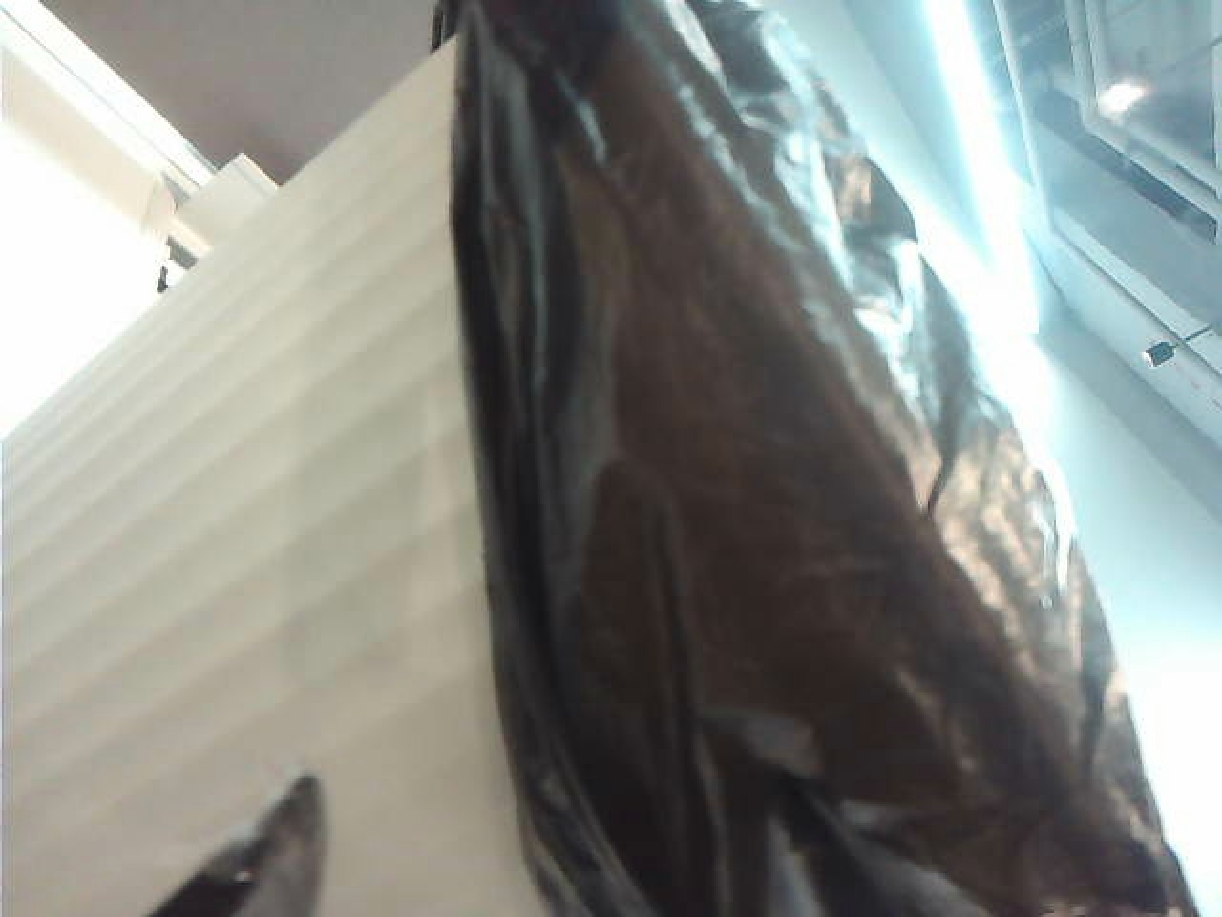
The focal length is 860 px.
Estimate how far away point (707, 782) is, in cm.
9.7
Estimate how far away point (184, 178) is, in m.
0.526
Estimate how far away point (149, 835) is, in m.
0.139
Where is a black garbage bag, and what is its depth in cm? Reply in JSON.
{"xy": [808, 679], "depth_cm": 9.3}
